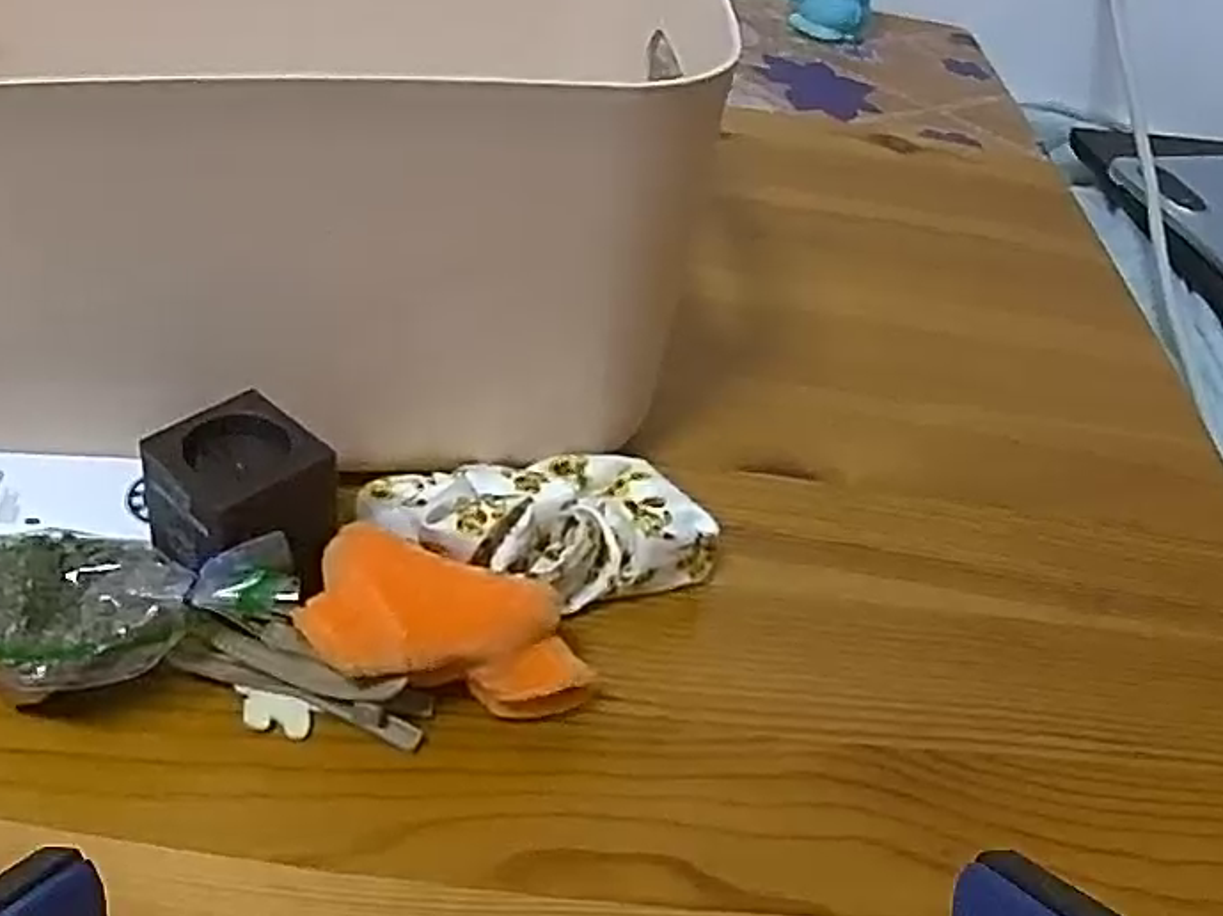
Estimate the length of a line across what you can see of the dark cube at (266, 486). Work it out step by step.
Physical span ≈ 4.3 cm
Edges: (143, 464), (337, 499)
Span in pixels = √((337 - 143)² + (499 - 464)²) = 197 px
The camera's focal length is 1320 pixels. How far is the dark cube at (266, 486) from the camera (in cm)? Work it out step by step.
Distance from the camera = focal length × physical span / span in pixels = 1320 × 4.3 / 197 = 28.8 cm
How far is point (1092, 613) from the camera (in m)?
0.333
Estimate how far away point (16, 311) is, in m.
0.288
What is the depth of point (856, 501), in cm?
36.0
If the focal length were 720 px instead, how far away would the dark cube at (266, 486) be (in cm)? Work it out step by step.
Distance from the camera = focal length × physical span / span in pixels = 720 × 4.3 / 197 = 15.7 cm
